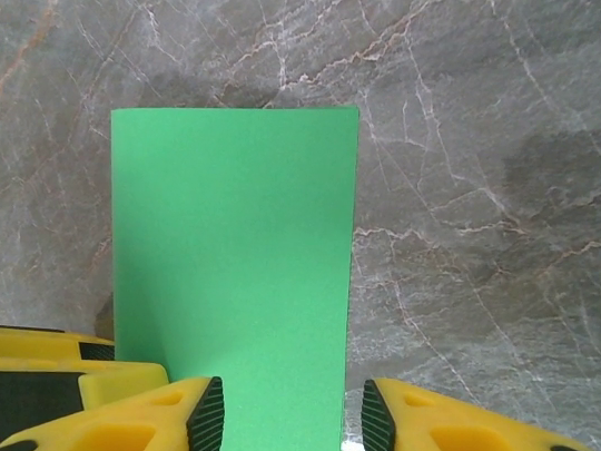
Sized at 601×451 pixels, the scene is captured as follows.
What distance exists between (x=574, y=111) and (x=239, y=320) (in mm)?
111

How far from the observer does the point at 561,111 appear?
0.102 meters

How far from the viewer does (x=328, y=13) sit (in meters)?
0.127

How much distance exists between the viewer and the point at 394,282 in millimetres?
125

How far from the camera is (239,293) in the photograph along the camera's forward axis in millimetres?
145

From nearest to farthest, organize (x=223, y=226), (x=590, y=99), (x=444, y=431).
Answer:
(x=444, y=431) → (x=590, y=99) → (x=223, y=226)

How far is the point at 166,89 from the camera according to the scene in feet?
0.529

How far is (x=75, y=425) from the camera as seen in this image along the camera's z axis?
67 mm

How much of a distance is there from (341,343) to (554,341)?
0.058m

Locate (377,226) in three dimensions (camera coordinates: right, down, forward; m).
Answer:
(0.022, 0.000, 0.126)

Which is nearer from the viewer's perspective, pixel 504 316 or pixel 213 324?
pixel 504 316

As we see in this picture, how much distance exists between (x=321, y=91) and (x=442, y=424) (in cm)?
9.6

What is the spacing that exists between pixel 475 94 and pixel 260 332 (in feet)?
0.315

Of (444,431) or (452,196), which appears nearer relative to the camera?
(444,431)

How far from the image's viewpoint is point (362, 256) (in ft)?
0.424

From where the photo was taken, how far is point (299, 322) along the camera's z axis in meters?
0.141

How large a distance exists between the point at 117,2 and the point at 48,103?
0.061 m

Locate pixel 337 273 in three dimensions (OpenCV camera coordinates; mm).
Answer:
(11, 15, 133)

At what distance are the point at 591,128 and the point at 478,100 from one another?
1.01 inches

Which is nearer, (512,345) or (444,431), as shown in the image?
(444,431)

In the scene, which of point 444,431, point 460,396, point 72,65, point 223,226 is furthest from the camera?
point 72,65

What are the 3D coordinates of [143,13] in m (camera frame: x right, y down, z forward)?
(-0.060, -0.080, 0.164)

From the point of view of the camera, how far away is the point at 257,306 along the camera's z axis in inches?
5.68
